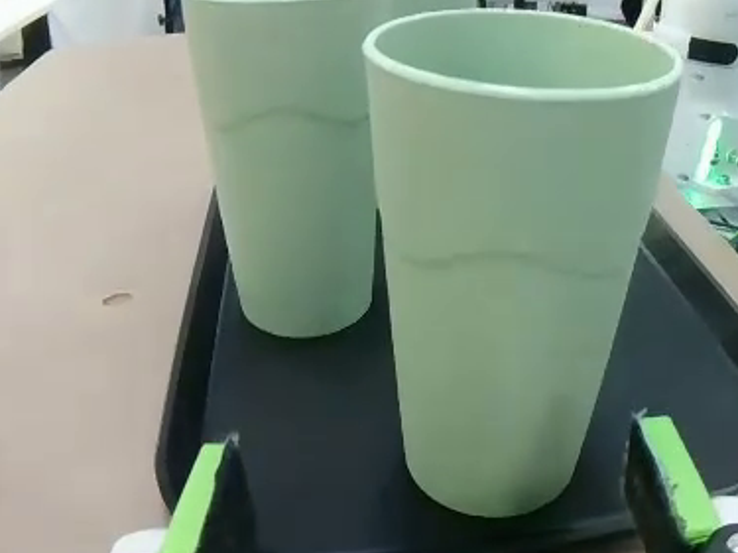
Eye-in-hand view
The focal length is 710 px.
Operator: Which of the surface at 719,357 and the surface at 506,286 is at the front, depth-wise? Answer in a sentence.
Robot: I'd say the surface at 506,286.
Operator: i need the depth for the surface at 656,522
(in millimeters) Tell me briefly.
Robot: 115 mm.
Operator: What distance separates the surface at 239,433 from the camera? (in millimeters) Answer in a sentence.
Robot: It's 277 mm away.
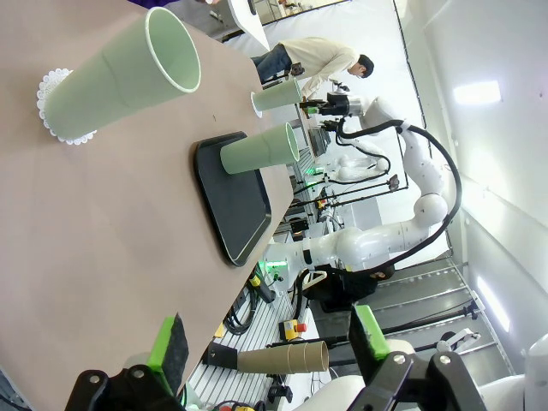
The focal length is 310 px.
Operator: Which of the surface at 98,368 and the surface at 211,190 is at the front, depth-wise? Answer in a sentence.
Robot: I'd say the surface at 98,368.
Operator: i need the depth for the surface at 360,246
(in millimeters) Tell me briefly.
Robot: 1058 mm.
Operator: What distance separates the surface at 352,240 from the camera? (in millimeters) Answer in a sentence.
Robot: It's 1074 mm away.
